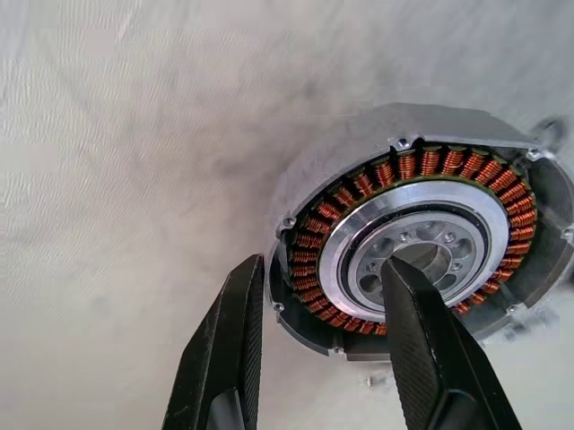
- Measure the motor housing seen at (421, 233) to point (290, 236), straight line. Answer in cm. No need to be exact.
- 4 cm
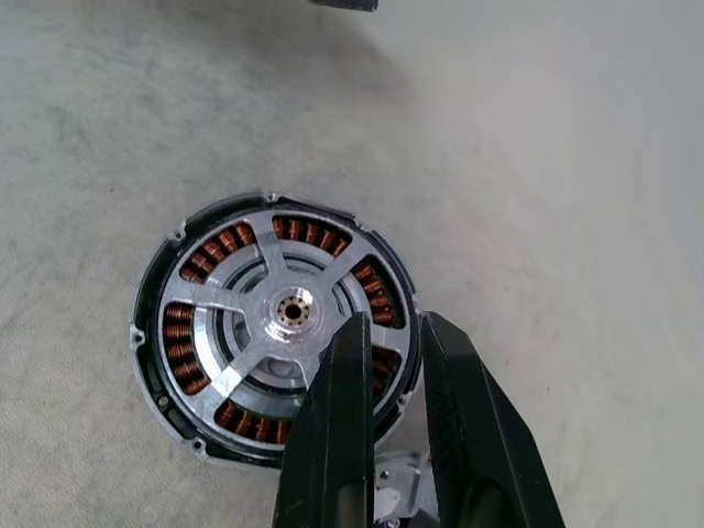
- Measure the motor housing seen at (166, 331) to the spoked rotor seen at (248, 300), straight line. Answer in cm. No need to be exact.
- 2 cm
